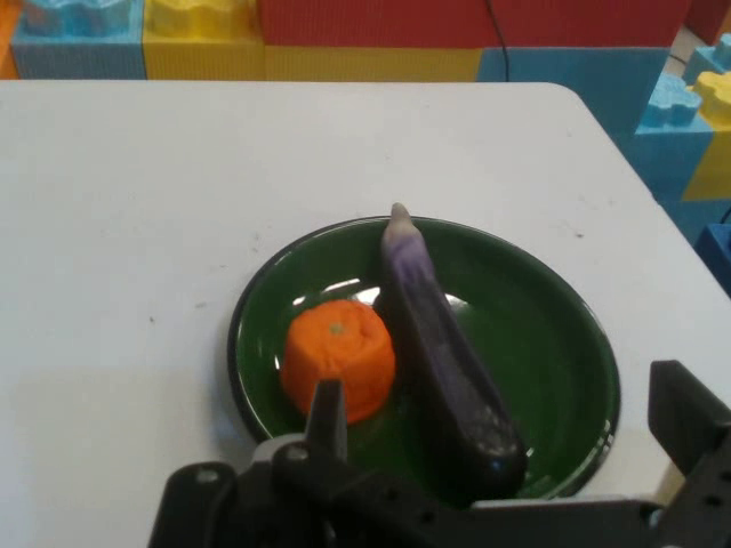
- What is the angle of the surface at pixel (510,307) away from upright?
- 51°
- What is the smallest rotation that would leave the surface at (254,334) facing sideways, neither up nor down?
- 37°
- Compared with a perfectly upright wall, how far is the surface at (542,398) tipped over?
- 73°
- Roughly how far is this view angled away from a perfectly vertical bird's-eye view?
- 45°
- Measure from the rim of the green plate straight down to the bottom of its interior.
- 0.028 m
